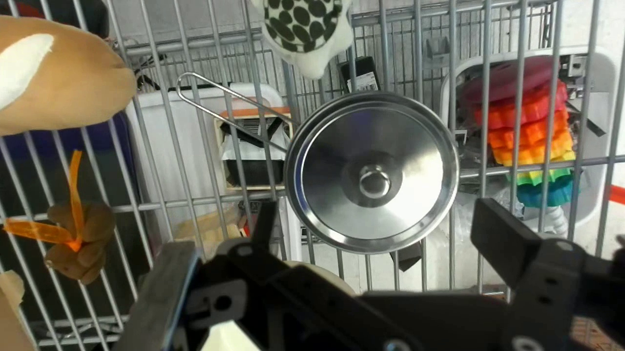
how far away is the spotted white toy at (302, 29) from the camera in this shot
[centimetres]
Approx. 18.6cm.
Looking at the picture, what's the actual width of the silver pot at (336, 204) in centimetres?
Approx. 9.7cm.
